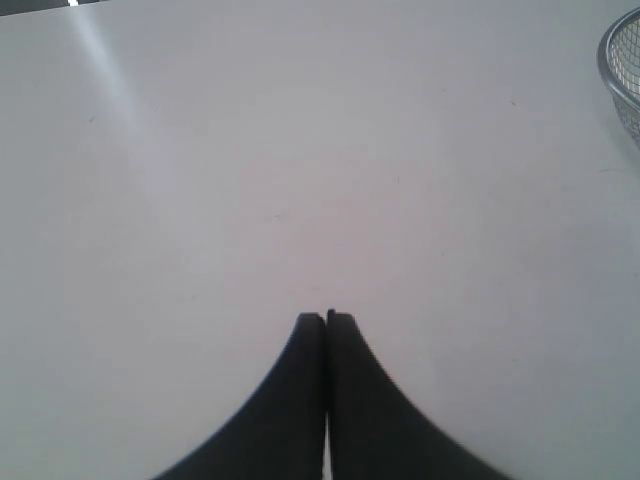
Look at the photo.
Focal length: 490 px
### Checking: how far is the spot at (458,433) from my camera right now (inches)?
8.5 inches

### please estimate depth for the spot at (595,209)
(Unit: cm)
29.6 centimeters

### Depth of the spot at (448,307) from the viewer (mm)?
261 millimeters

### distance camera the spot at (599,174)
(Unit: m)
0.316 meters

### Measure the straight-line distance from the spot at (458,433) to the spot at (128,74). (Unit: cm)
46.1 centimeters

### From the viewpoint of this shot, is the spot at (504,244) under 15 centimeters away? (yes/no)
no

